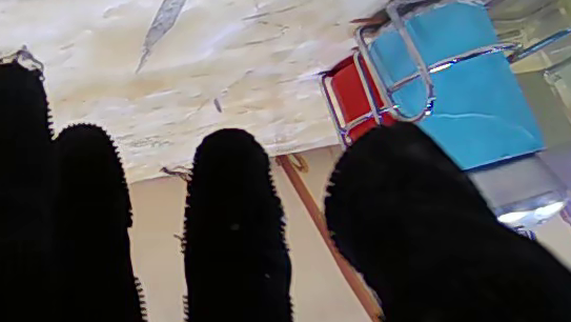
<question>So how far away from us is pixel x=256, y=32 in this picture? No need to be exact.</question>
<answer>Close to 24 cm.</answer>
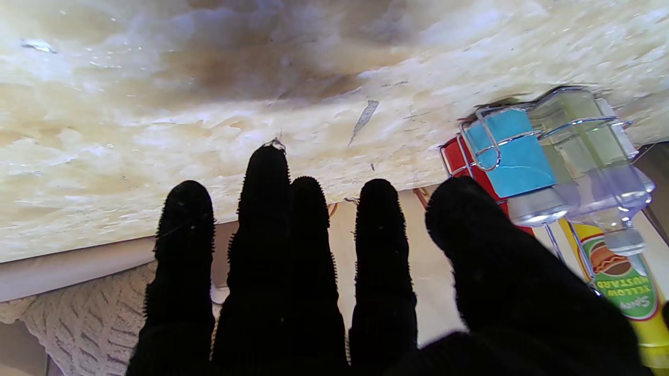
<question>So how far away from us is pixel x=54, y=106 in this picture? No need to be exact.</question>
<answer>Close to 12 cm.</answer>
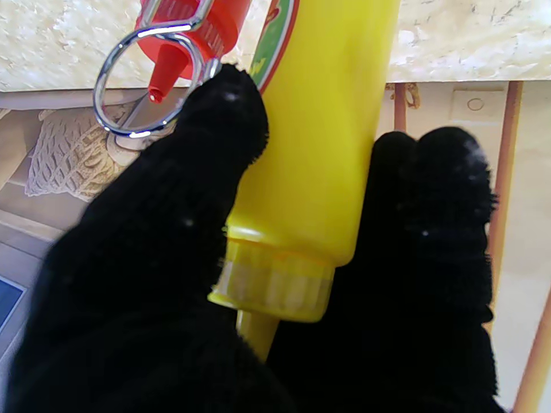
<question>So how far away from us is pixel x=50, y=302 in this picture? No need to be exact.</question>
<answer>Close to 6 cm.</answer>
